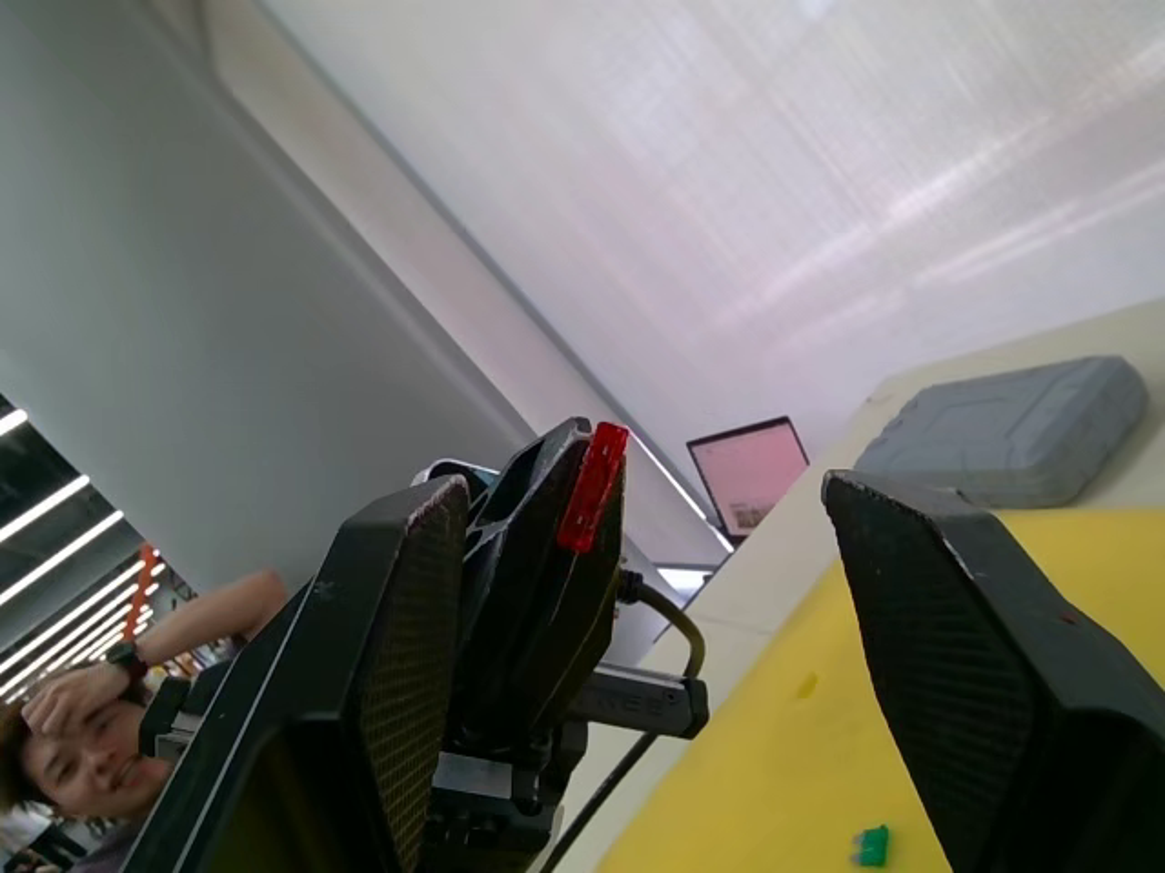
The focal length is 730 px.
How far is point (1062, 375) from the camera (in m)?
0.57
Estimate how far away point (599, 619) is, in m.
0.14
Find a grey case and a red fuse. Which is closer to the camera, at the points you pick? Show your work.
Grey case: at (1011, 431), depth ≈ 55.5 cm
Red fuse: at (592, 484), depth ≈ 12.4 cm
Depths: 12.4 < 55.5
Closer to the camera: red fuse
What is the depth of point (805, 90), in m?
0.86
